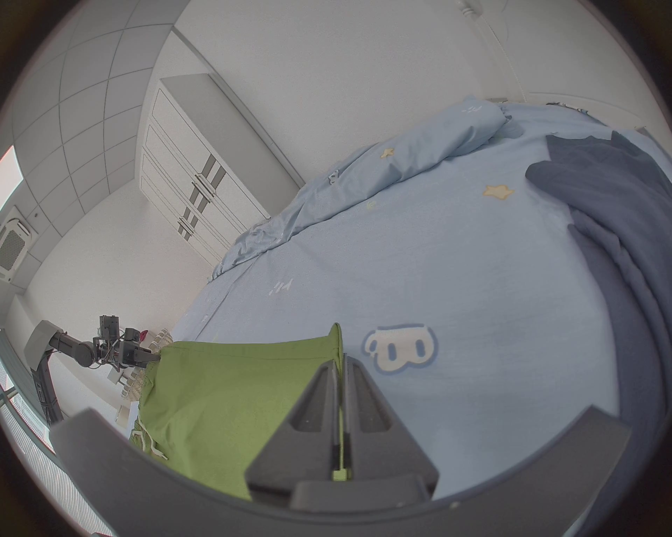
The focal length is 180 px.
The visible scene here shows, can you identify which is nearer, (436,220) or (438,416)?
(438,416)

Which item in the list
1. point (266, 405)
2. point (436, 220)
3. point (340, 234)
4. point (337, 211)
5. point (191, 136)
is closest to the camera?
point (266, 405)

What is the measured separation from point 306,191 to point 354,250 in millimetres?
455

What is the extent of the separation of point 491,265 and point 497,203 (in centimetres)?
8.8

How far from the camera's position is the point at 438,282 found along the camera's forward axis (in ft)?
0.424

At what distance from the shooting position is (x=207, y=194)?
1253 millimetres

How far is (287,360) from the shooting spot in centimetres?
14.6

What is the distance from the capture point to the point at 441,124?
0.914 feet

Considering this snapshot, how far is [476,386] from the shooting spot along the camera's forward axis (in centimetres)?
6.8

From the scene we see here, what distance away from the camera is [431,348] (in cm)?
9.9

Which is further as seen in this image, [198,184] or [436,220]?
[198,184]

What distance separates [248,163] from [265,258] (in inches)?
42.63

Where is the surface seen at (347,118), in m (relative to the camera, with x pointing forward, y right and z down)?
(1.050, 0.091, -1.061)

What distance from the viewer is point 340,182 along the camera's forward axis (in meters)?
0.430

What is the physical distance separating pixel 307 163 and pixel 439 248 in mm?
1549

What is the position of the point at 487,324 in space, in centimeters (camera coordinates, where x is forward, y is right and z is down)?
(8.6, 9.2, 3.3)

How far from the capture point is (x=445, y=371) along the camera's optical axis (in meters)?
0.084

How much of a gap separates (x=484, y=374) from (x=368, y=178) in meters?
0.392

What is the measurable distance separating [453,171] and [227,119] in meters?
1.663

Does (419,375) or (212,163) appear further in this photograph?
(212,163)

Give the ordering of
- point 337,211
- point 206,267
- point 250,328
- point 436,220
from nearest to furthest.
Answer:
1. point 436,220
2. point 250,328
3. point 337,211
4. point 206,267

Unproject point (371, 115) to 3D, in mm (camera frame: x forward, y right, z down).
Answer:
(988, 247, -1046)

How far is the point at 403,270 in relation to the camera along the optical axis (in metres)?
0.163
